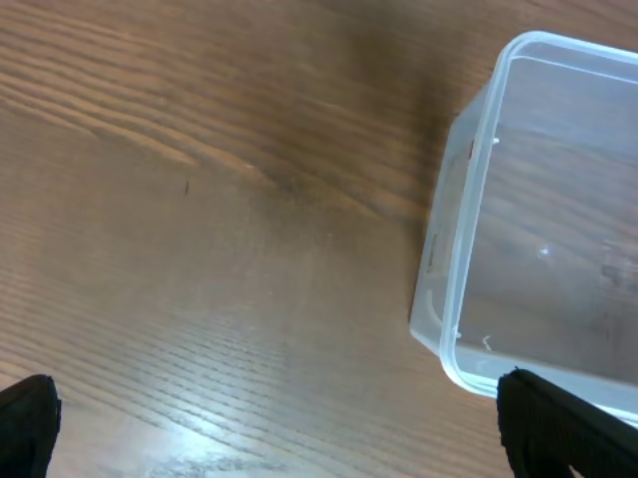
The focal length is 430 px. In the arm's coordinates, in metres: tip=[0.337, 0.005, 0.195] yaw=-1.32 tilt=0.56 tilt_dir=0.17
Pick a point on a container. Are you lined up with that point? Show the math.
Container: at (565, 280)
Where the gripper would land: (276, 320)
Error right in the image ~ 0.207 m
Error up in the image ~ 0.029 m
Image right, in the arm's axes = (cos(yaw), sin(yaw)) = (cos(-1.32), sin(-1.32)) = (0.248, -0.969)
Image up, in the arm's axes = (-sin(yaw), cos(yaw)) = (0.969, 0.248)
Move = error right * image right + error up * image up = 0.207 * (0.248, -0.969) + 0.029 * (0.969, 0.248) = (0.079, -0.193) m
Target = tip + move = (0.337, 0.005) + (0.079, -0.193) = (0.416, -0.188) m
Length of the move = sqrt(0.079**2 + (-0.193)**2) = 0.209 m
Lined up (within 0.02 m)? 0.209 >= 0.02, so no
